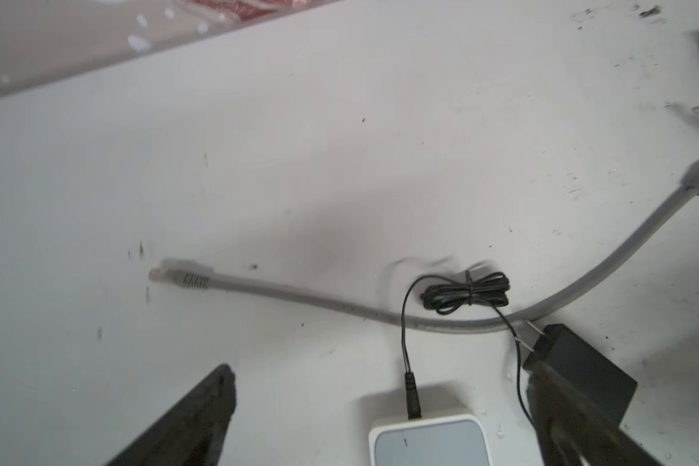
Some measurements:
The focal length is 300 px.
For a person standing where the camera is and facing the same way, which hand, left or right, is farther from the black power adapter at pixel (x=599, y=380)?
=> left
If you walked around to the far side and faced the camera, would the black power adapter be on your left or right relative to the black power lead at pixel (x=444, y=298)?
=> left
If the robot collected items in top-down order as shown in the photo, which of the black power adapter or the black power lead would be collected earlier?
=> the black power lead
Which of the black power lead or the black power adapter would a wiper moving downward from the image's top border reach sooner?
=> the black power lead
